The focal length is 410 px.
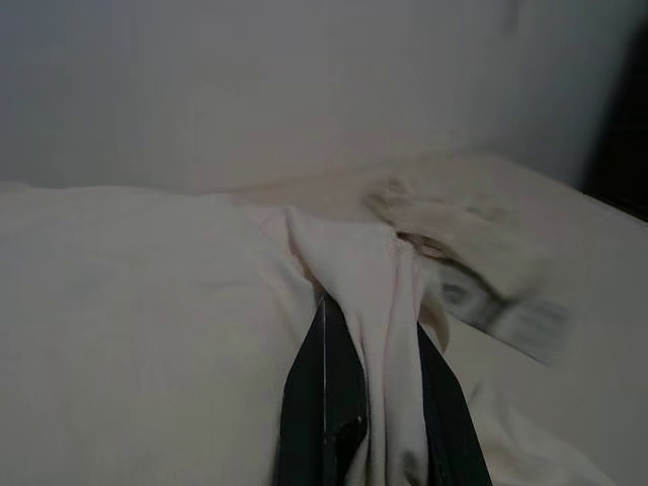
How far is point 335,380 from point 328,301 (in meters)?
0.023

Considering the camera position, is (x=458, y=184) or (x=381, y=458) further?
(x=458, y=184)

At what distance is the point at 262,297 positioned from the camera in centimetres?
11.5

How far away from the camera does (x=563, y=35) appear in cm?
100.1

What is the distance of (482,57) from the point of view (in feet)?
3.163

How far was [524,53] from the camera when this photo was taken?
3.256 feet

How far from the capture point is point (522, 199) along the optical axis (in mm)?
884

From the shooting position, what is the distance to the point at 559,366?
1.678 feet

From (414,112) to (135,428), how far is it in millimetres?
1000

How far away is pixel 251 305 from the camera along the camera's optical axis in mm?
112

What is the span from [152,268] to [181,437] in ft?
0.209

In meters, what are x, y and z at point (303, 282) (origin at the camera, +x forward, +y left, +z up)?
(0.118, 0.006, -0.013)

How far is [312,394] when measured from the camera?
7.3cm

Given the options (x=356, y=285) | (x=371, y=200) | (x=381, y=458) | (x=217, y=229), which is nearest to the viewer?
(x=381, y=458)

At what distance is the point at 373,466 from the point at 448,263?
64.9 cm

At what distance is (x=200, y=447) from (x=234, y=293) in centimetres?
4.6

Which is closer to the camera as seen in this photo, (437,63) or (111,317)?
(111,317)

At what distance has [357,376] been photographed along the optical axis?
0.076m

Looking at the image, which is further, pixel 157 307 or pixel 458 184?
pixel 458 184

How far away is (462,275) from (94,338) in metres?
0.624

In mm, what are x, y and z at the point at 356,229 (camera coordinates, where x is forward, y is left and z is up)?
(126, -10, 2)

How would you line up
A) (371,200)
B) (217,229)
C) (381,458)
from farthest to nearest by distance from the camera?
1. (371,200)
2. (217,229)
3. (381,458)

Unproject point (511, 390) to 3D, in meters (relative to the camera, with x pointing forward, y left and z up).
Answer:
(0.480, -0.221, -0.179)
